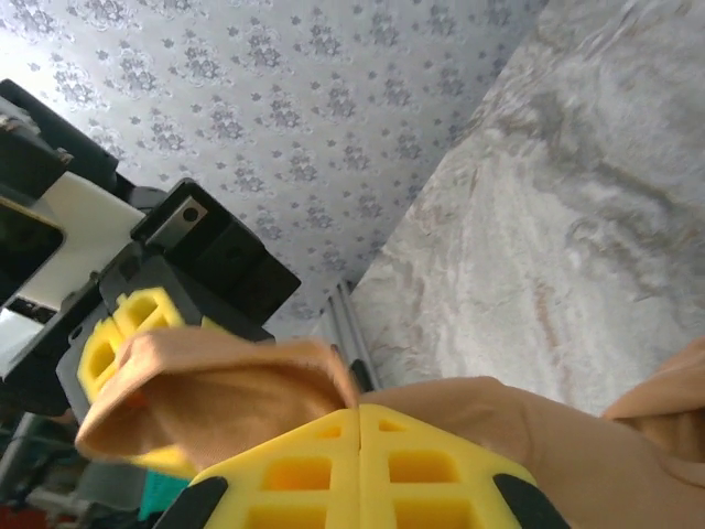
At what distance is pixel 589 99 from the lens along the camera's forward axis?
42.5 cm

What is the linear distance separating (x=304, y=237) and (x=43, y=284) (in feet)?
1.876

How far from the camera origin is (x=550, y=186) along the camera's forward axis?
16.63 inches

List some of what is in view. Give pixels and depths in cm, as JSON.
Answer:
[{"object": "shirt", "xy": [220, 387], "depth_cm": 11.5}]

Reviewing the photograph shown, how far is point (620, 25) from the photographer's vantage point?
43.1cm

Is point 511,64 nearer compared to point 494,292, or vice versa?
point 494,292

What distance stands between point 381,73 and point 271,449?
2.130 feet

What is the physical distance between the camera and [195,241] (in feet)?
0.586

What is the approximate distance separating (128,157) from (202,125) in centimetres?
11.8

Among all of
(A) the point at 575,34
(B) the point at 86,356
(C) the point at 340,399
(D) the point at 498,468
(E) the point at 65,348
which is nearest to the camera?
(D) the point at 498,468

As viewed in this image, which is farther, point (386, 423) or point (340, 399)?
point (340, 399)

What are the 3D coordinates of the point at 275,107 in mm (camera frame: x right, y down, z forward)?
(-115, -231, 630)

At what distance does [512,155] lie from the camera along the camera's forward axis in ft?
1.629

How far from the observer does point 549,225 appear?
0.403 metres

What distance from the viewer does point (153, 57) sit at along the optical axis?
1.882 feet

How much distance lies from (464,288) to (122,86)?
1.720ft

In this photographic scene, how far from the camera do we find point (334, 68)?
2.040 ft

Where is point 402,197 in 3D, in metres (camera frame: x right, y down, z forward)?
(0.083, -0.114, 0.734)
